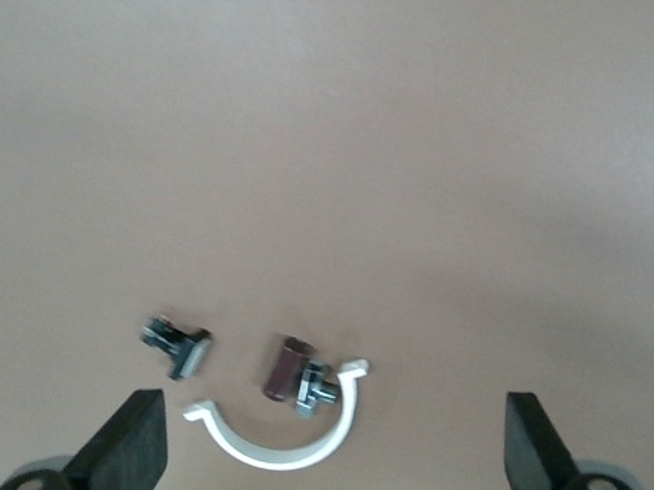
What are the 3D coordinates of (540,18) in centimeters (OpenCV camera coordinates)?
(19.9, -21.2, 51.1)

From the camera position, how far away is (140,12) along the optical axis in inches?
21.94

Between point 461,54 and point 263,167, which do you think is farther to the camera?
point 263,167

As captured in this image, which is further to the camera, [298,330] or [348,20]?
[298,330]

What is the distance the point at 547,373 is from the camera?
593 mm

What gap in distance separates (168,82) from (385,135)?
0.220 m

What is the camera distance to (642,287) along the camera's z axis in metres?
0.559

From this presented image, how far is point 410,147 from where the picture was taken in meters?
0.555

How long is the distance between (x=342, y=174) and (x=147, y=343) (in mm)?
271

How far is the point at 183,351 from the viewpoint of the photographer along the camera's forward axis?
0.606 meters

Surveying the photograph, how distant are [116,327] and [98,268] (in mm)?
67

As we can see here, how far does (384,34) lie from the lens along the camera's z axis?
533mm

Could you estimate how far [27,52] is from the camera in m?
0.581

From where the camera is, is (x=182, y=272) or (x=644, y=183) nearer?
(x=644, y=183)

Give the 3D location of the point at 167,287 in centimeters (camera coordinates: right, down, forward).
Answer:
(-16.6, 4.4, 62.3)

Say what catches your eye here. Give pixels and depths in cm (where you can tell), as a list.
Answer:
- clip (179, 346): 61.3 cm
- ring (281, 459)
- button (290, 367): 60.0 cm

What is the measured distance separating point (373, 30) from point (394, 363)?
0.338 metres

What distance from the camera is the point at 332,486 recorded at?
655 millimetres
